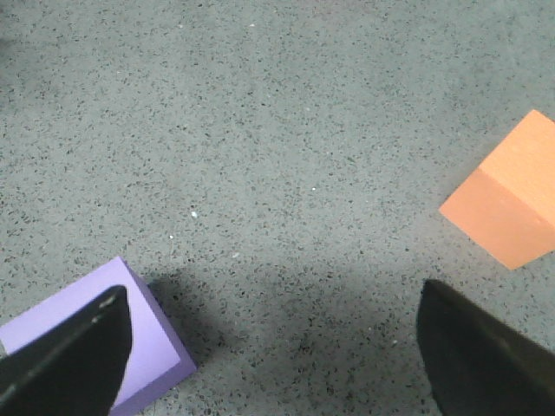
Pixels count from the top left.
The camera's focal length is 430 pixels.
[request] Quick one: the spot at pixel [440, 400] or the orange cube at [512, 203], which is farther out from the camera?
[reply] the orange cube at [512, 203]
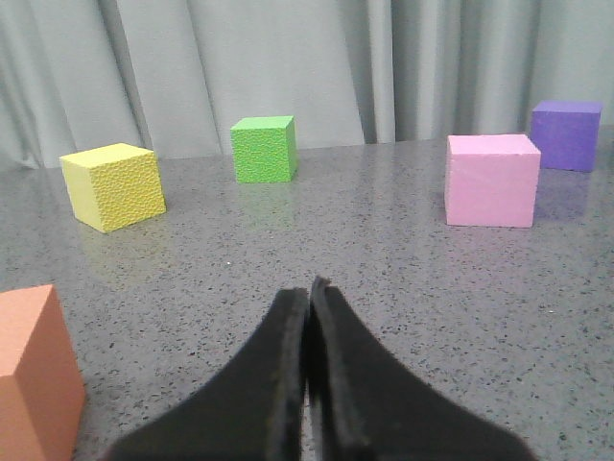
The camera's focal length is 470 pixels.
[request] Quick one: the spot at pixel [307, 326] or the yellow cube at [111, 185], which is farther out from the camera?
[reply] the yellow cube at [111, 185]
